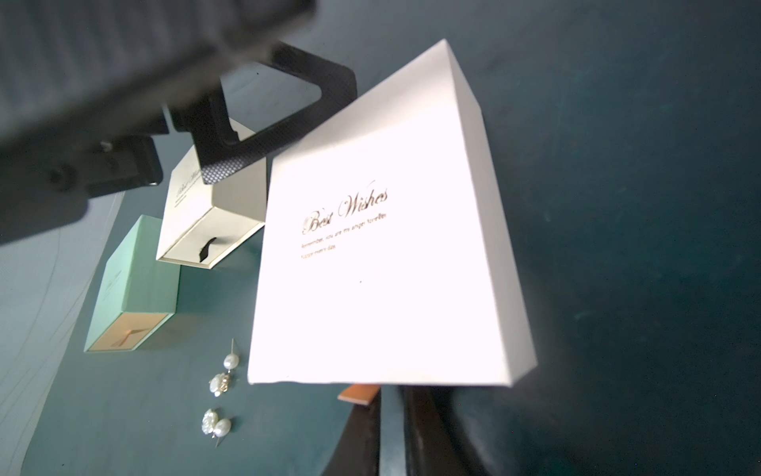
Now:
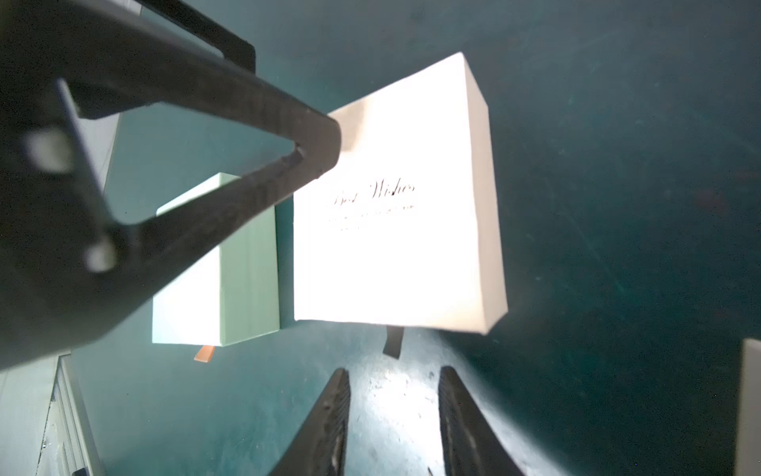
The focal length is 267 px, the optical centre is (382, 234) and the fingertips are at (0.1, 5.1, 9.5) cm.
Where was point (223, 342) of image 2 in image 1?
[124, 310]
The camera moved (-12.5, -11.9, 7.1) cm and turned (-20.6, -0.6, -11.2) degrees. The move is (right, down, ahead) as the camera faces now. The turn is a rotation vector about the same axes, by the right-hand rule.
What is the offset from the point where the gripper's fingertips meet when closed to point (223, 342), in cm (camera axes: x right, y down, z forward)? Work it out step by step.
Same point in image 1: (124, 310)
Lens distortion: small
Corrected for the turn = (124, 310) rotated by (20.6, 0.6, 11.2) degrees = (130, 162)
Disparity in y = 162 - 342 = -180 px
Pixels from centre = 162 - 234 = -72 px
Depth = (focal length × move down - pixels from centre × move ahead) / disparity = (267 × (-11.9) - (-72) × 7.1) / (-180) = (-3177.3 - (-511.2)) / (-180) = -2666.1 / (-180) = 14.8 cm
Right of the camera ≈ -8.9 cm
Down from the camera ≈ 5.6 cm
Offset = (right, down, depth) - fingertips = (-8.9, 5.6, 14.8) - (0.1, 5.1, 9.5) = (-9.0, 0.5, 5.3) cm
If I closed now, would that point be between the fingertips? no
